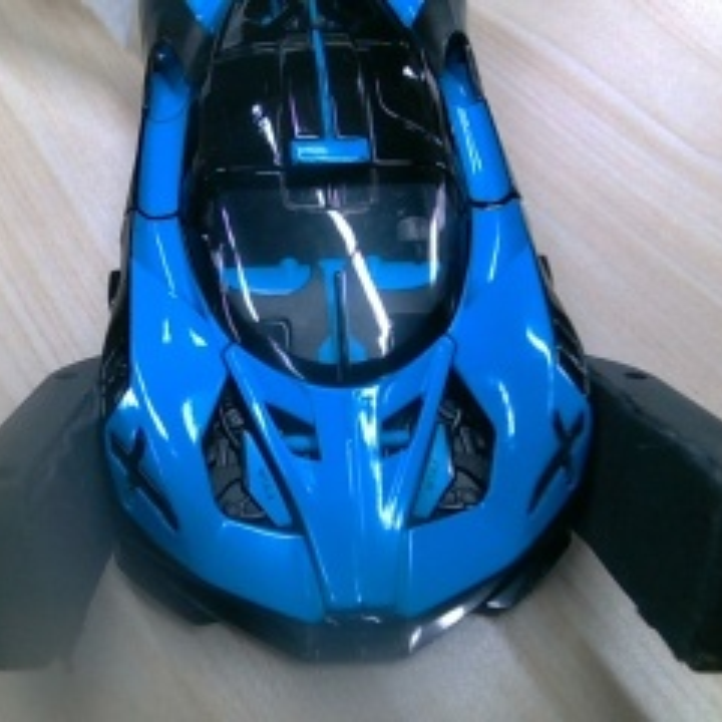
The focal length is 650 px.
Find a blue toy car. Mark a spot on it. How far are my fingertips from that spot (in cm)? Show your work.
Where the fingertips would meet: at (335, 410), depth ≈ 11.2 cm
Blue toy car: at (344, 377), depth ≈ 7.7 cm
Ahead = object depth − fingertip depth = 7.7 − 11.2 = -3.5 cm
Right of the fingertips ≈ -0.2 cm
Down from the fingertips ≈ -0.6 cm
Distance = √(ahead² + right² + down²) = √((-3.5)² + (-0.2)² + (-0.6)²) = 3.6 cm
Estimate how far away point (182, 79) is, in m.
0.10
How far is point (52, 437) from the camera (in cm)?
7.3
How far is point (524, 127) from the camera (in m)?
0.15
